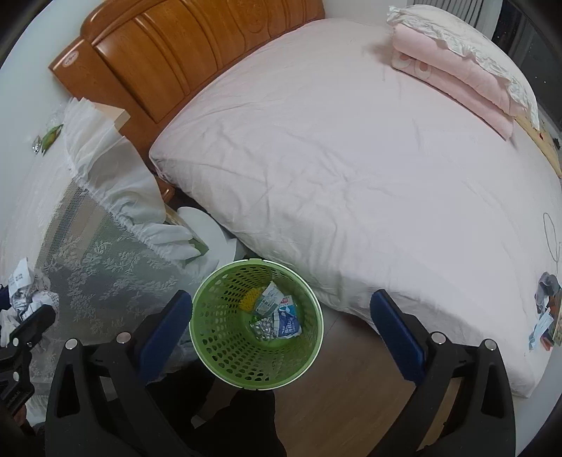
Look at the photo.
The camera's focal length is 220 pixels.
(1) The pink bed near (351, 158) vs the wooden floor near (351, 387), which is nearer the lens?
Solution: It's the pink bed.
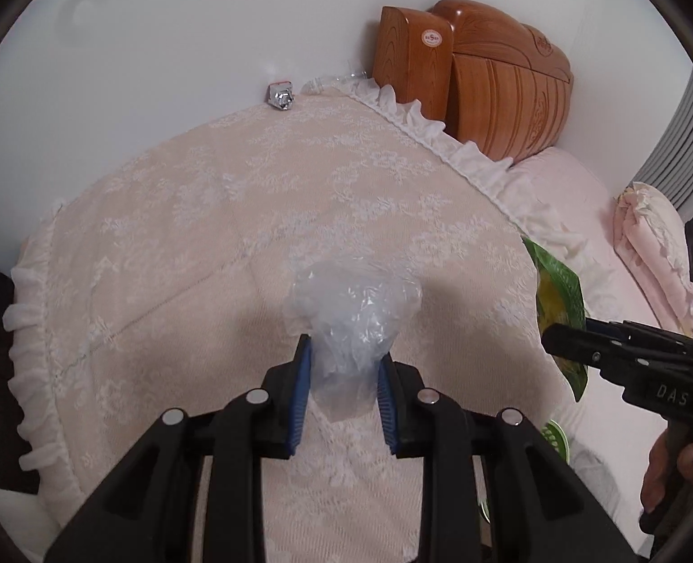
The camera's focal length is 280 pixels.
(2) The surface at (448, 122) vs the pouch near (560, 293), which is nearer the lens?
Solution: It's the pouch near (560, 293).
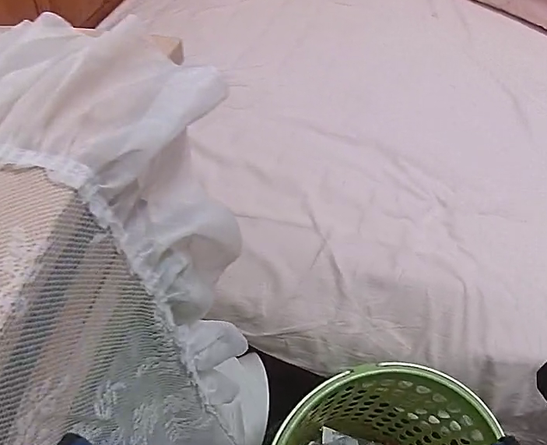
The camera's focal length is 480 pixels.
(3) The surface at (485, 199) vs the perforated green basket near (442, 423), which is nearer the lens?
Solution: It's the perforated green basket near (442, 423).
